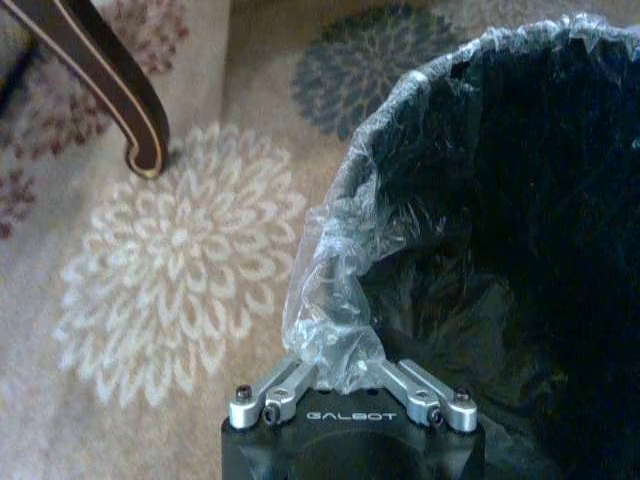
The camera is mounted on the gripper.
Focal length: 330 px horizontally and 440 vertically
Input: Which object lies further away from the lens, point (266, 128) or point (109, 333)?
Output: Point (266, 128).
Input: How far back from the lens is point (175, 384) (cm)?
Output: 43.4 centimetres.
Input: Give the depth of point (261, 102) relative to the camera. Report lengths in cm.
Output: 68.1 centimetres.
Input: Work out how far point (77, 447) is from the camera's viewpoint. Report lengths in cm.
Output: 42.1 centimetres.
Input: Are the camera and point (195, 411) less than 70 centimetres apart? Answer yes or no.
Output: Yes.
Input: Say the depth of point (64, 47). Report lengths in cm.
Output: 47.7 centimetres.
